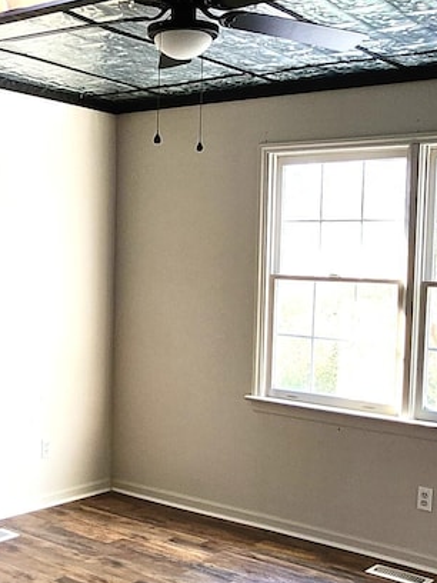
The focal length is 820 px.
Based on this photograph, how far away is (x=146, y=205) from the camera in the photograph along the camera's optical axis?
5.60 metres

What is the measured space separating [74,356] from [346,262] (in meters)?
1.94

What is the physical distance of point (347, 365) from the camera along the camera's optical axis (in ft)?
15.8

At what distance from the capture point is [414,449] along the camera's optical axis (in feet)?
14.7

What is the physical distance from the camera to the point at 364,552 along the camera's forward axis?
463 cm

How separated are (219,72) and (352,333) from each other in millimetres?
1665

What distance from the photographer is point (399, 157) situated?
15.2 ft

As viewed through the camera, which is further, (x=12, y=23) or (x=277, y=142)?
(x=277, y=142)

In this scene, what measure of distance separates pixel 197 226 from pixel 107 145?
36.8 inches

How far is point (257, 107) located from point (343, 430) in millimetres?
2006

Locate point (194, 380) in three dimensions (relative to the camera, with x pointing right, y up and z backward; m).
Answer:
(-0.16, -0.59, -5.38)

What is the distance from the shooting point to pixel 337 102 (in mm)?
4778

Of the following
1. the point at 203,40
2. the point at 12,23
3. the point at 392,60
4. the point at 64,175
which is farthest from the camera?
the point at 64,175

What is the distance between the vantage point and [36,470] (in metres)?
5.21

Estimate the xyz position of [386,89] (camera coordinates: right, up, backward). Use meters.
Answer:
(0.91, 1.10, -4.62)

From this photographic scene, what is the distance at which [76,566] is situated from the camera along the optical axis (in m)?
4.21

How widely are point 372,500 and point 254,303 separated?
1358 millimetres

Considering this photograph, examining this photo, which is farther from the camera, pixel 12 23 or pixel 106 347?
pixel 106 347

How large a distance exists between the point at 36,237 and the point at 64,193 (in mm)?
396

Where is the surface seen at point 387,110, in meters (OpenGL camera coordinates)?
(0.92, 0.99, -4.62)

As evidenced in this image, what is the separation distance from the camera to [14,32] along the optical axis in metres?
3.80

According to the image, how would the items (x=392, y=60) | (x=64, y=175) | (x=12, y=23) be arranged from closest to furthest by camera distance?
(x=12, y=23)
(x=392, y=60)
(x=64, y=175)
